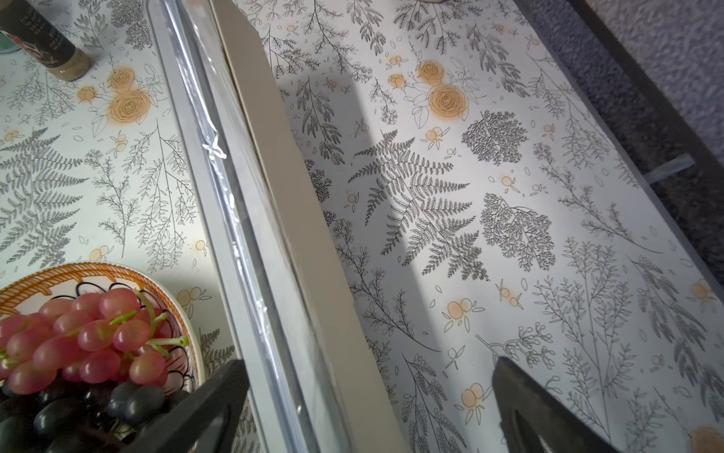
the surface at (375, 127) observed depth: 0.26 meters
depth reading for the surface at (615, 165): 0.24 meters
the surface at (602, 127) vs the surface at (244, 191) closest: The surface at (244, 191)
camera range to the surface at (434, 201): 0.23 meters
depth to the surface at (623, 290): 0.20 meters
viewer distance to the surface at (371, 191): 0.24 meters
